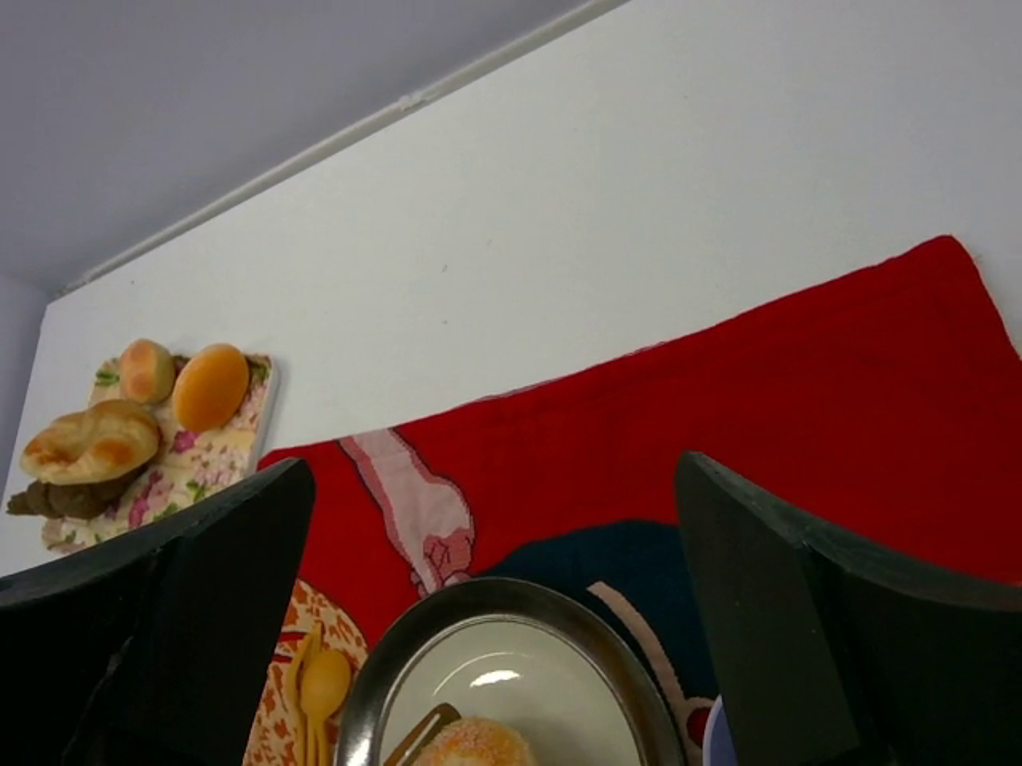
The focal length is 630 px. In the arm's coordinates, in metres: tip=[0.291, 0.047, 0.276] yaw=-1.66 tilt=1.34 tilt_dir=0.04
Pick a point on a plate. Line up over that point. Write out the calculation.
Plate: pixel (505, 650)
Where the gripper would land: (720, 584)
Gap right in the image ≈ -0.130 m
Gap up in the image ≈ -0.031 m
Image right, in the arm's axes = (cos(yaw), sin(yaw)) = (cos(-1.66), sin(-1.66)) = (-0.089, -0.996)
Image up, in the arm's axes = (-sin(yaw), cos(yaw)) = (0.996, -0.089)
Move = gap right × image right + gap up × image up = -0.130 × (-0.089, -0.996) + (-0.031) × (0.996, -0.089) = (-0.019, 0.132) m
New position = tip + move = (0.291, 0.047) + (-0.019, 0.132) = (0.272, 0.179) m
Length of the move = √((-0.019)² + 0.132²) = 0.133 m
Lined up before the move (within 0.02 m)? 0.133 ≥ 0.02, so no
